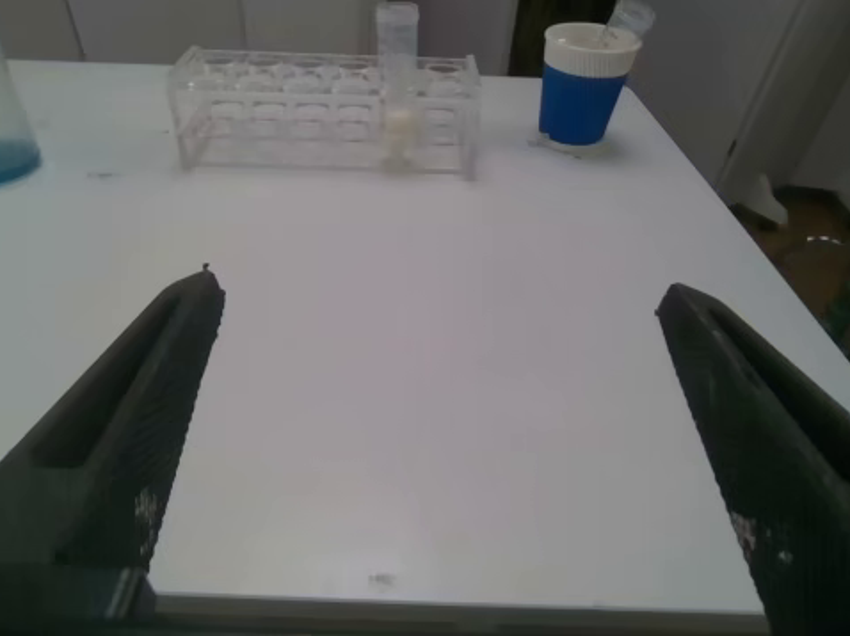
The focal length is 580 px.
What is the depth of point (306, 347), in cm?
31.8
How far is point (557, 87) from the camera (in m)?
0.479
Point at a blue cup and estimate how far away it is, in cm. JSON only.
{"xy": [587, 61], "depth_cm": 45.4}
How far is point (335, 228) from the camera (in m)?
0.409
